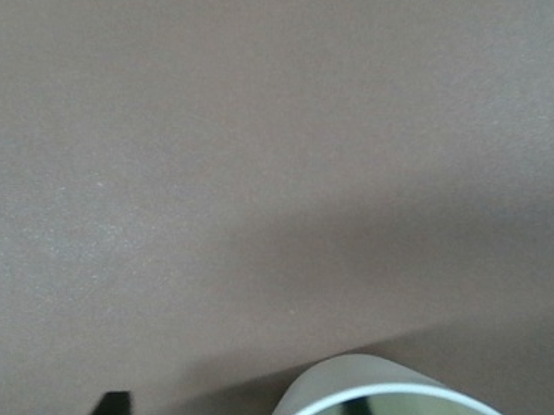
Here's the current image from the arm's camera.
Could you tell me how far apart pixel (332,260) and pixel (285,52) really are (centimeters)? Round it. 8 cm
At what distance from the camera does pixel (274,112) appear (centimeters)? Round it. 21 cm
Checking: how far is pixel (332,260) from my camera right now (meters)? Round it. 0.21 m
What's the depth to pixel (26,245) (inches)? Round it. 8 in
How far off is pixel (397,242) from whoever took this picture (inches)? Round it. 8 in
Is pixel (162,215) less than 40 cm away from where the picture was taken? Yes
